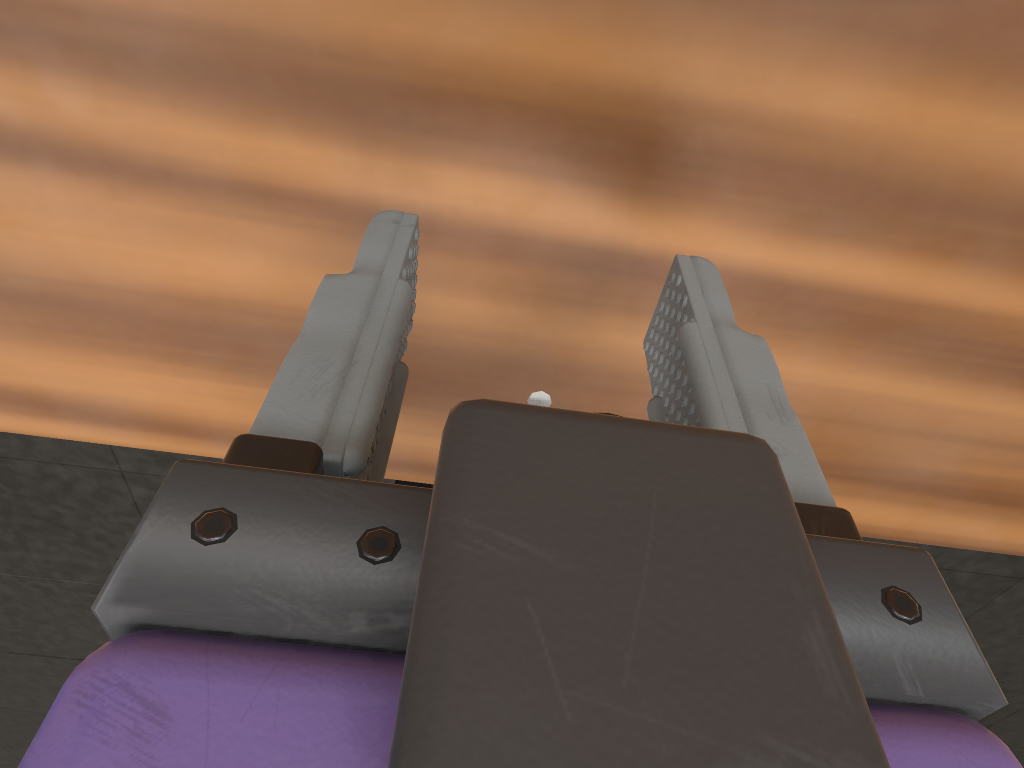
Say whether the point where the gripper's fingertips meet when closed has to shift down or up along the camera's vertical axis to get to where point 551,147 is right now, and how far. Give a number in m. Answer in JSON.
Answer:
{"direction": "up", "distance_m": 0.041}

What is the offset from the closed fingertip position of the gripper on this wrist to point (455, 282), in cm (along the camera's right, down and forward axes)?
(-2.6, -0.8, 5.0)

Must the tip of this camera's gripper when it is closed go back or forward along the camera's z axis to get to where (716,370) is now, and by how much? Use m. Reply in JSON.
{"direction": "back", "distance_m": 0.039}

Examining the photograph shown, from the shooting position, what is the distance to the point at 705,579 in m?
0.046

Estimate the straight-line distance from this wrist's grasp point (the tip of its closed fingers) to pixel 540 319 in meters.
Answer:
0.060

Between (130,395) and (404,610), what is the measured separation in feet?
0.766

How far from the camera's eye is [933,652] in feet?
0.226

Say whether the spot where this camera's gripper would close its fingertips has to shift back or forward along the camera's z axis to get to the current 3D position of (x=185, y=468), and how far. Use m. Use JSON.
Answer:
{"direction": "back", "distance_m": 0.084}

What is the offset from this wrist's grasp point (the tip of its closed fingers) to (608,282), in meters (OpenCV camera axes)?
(0.025, -0.008, 0.048)

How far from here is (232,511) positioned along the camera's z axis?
0.226 feet

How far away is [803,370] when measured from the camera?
226 mm

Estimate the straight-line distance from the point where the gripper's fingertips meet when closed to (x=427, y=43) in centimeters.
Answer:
6.7

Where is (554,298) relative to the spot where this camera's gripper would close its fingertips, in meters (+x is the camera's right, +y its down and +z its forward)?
(0.008, -0.003, 0.053)

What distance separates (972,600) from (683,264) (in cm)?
219.6

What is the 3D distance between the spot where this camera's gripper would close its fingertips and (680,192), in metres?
0.059

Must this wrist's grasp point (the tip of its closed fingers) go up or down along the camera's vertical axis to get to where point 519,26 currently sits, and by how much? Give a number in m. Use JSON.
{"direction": "up", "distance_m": 0.064}

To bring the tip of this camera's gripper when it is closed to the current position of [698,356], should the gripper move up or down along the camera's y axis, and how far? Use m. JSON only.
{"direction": "down", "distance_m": 0.020}

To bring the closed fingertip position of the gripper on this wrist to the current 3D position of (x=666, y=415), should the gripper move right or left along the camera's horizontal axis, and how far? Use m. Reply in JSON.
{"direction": "right", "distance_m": 0.028}

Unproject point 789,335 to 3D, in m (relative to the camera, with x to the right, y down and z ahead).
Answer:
(0.096, -0.017, 0.216)
